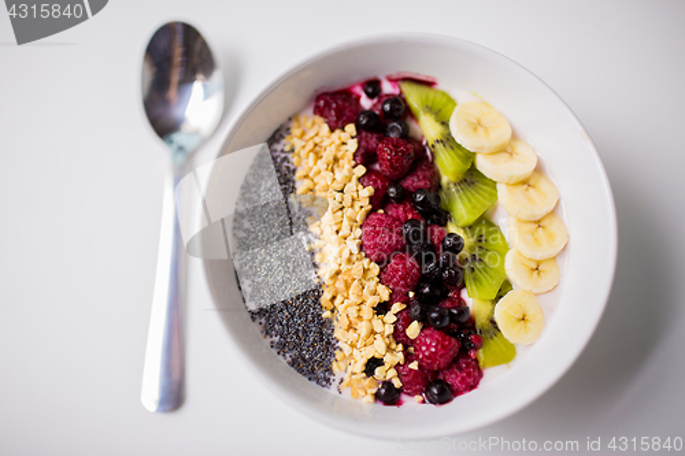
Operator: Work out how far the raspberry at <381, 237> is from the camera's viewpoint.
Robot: Close to 208 millimetres.
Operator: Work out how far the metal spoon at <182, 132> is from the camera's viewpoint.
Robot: Close to 237 millimetres.
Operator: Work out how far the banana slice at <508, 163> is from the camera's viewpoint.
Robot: Close to 208 millimetres.
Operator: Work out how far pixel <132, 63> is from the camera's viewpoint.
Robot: Close to 259 millimetres.
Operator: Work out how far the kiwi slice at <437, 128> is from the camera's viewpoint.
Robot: Close to 216 millimetres.
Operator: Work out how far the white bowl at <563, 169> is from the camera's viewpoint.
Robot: Close to 206 millimetres.
